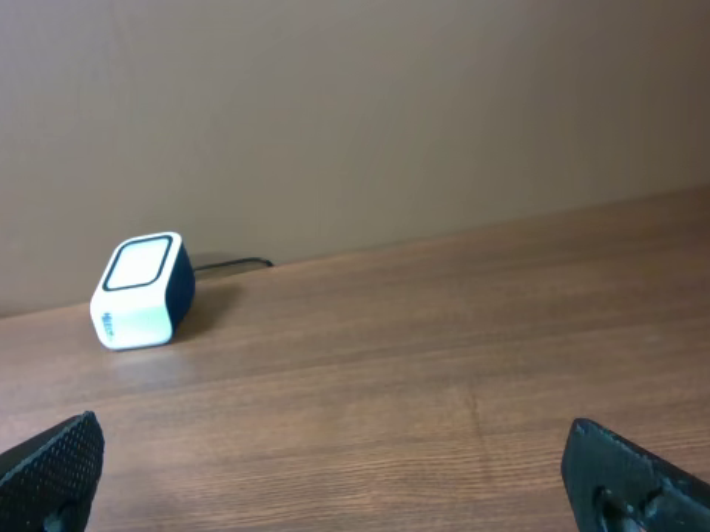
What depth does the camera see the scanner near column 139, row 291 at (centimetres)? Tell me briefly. 50.1 cm, roughly.
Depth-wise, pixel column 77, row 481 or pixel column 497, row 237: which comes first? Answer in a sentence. That would be pixel column 77, row 481.
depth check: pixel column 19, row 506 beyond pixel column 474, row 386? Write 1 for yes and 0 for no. 0
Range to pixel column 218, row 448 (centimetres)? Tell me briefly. 36.0 cm from the camera.
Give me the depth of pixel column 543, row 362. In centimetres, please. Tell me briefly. Around 38.1 cm.
